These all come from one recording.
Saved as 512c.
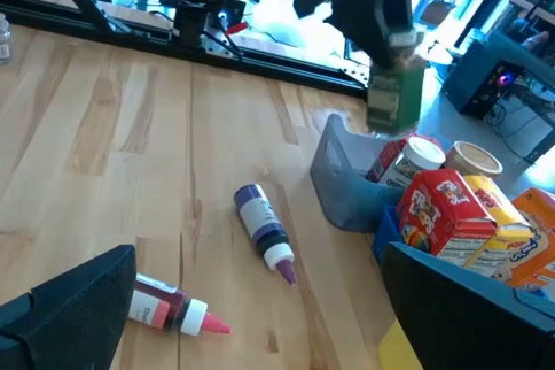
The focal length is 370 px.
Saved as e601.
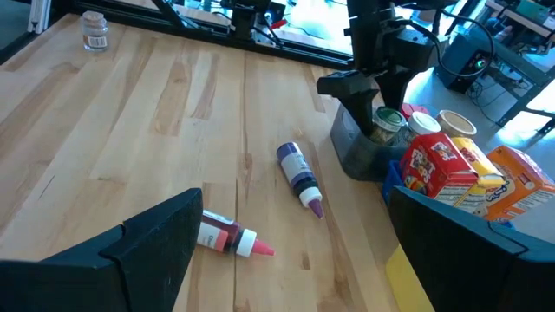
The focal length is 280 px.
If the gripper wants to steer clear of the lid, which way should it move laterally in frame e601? left
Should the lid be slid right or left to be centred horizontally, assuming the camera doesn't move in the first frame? left
